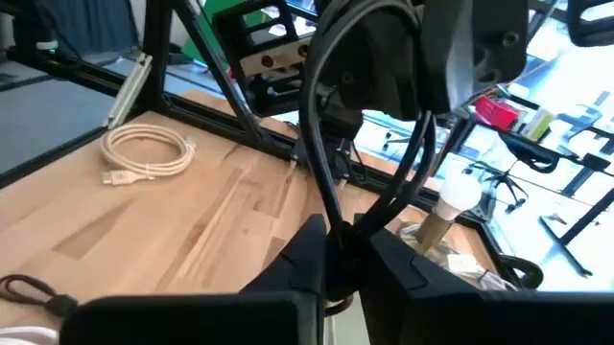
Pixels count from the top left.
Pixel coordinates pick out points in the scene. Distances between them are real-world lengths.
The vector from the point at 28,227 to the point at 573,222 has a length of 4087 mm.
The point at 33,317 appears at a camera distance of 267 mm.
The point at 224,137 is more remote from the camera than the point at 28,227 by 302 mm.
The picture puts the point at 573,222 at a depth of 3131 mm.
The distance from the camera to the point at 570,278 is 2409 mm.
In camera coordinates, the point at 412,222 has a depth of 573 mm.
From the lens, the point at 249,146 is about 638 mm away.
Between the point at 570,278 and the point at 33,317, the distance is 3183 mm.
